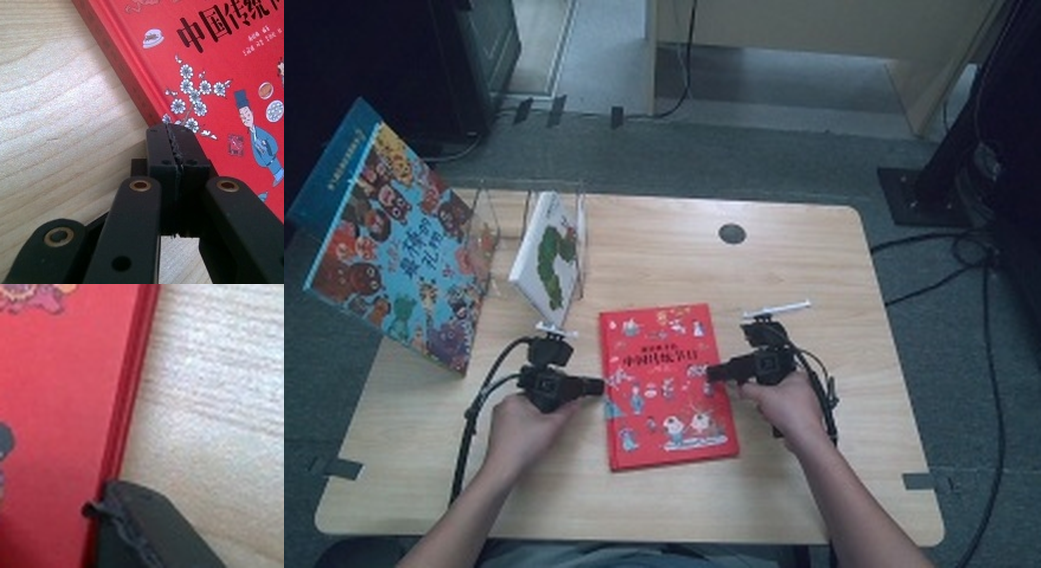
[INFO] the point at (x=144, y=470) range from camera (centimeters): 11
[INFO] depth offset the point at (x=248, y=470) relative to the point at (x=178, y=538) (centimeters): 3
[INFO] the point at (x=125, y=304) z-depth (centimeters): 10
